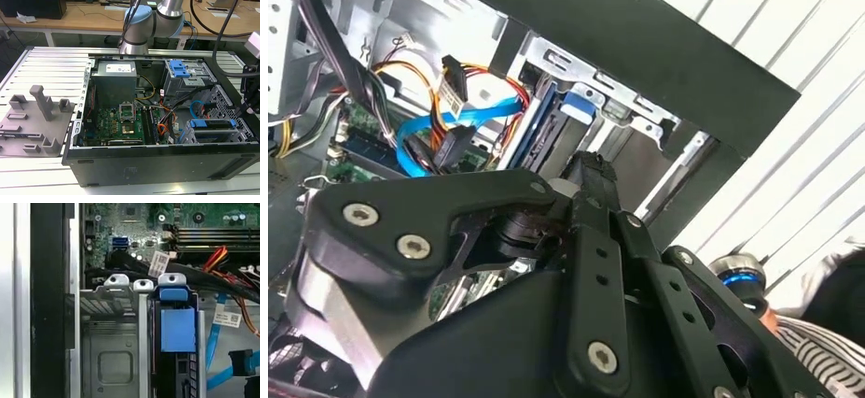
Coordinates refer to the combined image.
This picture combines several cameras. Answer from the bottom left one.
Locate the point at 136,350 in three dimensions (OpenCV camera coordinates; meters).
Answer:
(0.007, 0.054, 0.354)

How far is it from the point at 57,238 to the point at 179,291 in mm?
77

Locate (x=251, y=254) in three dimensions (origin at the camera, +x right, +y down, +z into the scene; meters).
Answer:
(0.121, -0.045, 0.330)

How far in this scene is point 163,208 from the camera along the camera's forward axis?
360mm

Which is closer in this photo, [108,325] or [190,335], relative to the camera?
[190,335]

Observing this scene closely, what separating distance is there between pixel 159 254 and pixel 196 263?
85 millimetres

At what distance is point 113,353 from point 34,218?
0.192 meters

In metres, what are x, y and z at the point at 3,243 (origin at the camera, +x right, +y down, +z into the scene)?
(-0.138, -0.061, 0.381)

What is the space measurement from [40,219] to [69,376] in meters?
0.091

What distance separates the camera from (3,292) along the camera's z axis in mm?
373

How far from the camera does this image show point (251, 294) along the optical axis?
0.288 meters

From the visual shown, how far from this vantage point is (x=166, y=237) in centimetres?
33.6

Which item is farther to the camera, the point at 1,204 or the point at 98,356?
the point at 1,204

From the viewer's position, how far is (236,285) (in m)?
0.289

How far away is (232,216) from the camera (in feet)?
1.143

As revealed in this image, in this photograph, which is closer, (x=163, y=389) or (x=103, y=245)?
(x=163, y=389)

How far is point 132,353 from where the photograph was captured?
0.354 m

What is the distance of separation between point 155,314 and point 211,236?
6.62 inches

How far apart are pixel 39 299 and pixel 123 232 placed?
186 millimetres

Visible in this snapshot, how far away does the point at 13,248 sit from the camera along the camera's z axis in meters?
0.380

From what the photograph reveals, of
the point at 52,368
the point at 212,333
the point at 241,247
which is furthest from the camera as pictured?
the point at 241,247

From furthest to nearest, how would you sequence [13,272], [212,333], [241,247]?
[13,272] > [241,247] > [212,333]

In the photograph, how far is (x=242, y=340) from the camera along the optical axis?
0.354 meters
